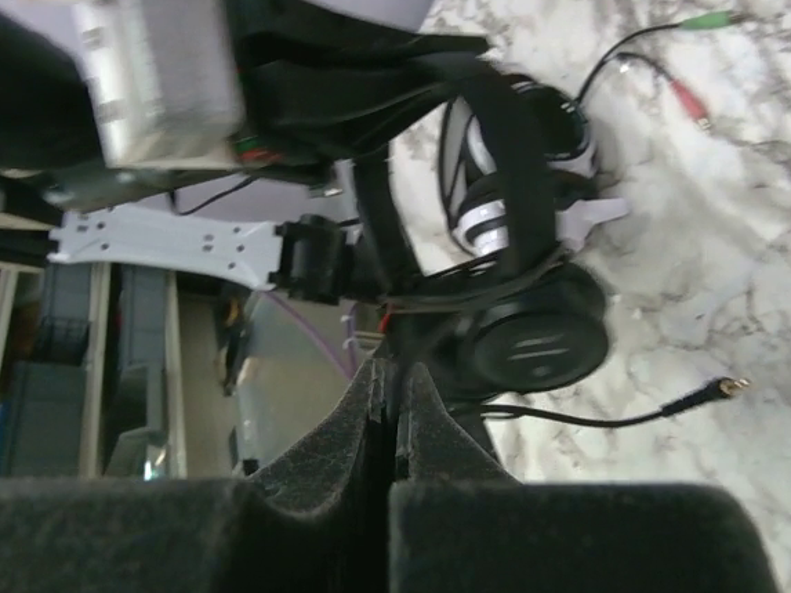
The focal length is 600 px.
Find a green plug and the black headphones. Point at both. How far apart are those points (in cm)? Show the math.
Green plug: at (722, 18), depth ~ 38.0 cm
Black headphones: at (507, 325), depth ~ 24.7 cm
Offset across the image ~ 24.6 cm
Depth offset = 38.0 - 24.7 = 13.3 cm
Total distance = sqrt(offset across the image**2 + depth offset**2) = sqrt(24.6**2 + 13.3**2) = 28.0 cm
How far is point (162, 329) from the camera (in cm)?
256.2
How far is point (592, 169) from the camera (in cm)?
43.5
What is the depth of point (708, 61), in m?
0.391
